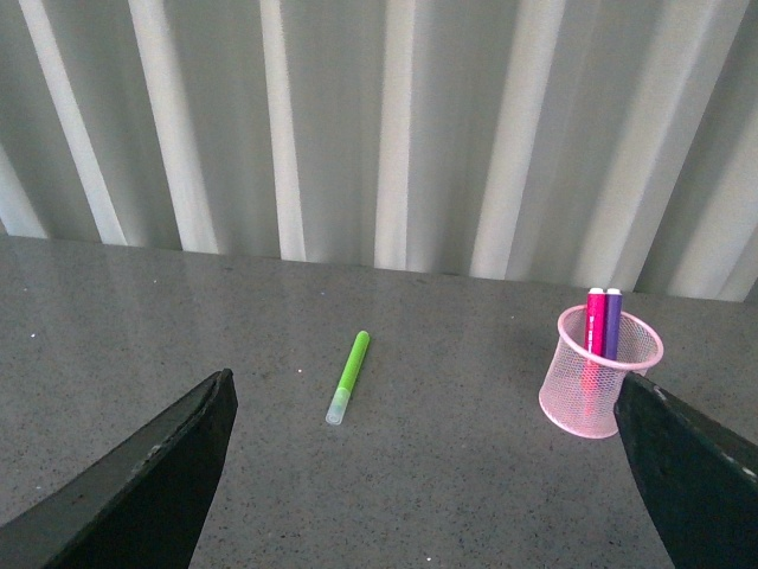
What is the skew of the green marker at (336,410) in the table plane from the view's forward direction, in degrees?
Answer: 10 deg
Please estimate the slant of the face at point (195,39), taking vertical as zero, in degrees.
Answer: 2 deg
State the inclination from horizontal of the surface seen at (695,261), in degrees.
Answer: 87 deg
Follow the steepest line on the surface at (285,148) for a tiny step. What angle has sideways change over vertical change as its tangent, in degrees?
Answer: 6 deg
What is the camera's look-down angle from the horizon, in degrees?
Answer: 31 deg
